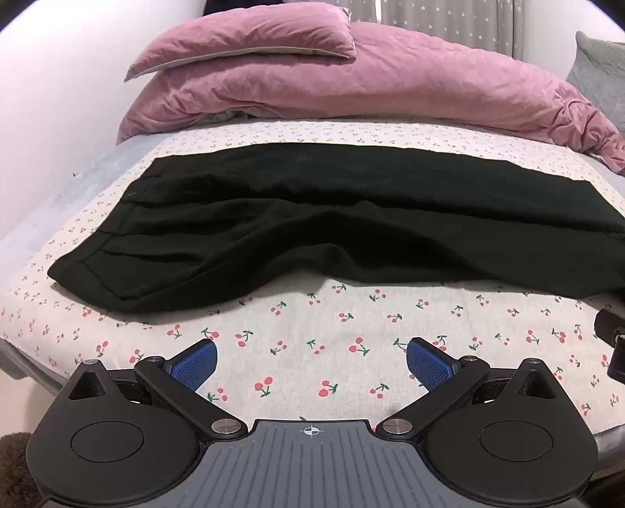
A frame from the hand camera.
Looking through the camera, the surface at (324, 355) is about 8 in away.
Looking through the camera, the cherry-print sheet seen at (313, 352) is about 8 in away.
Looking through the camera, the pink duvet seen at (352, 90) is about 23 in away.
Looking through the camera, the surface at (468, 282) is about 10 in away.
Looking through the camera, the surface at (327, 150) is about 18 in away.
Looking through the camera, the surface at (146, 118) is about 27 in away.
